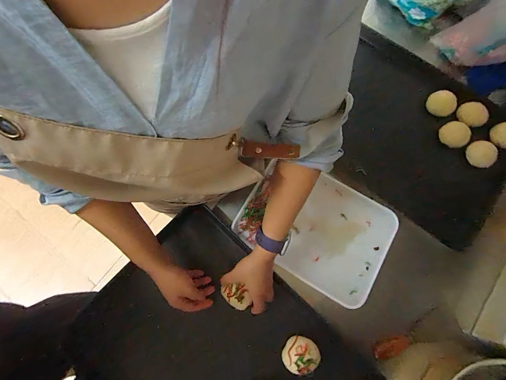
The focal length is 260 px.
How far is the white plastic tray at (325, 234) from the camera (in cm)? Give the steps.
Edges: (251, 191), (380, 268)
Actual size: about 34.0 cm
Size in the image = sqrt((380 - 251)^2 + (268 - 191)^2) = 150 px
Depth = focal length * actual size / size in the image = 260 * 34.0 / 150 = 58.9 cm
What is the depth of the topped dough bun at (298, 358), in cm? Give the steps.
Edges: (300, 335), (300, 376)
Actual size: about 7.9 cm
Size in the image = 376 - 335 = 41 px
Depth = focal length * actual size / size in the image = 260 * 7.9 / 41 = 50.1 cm
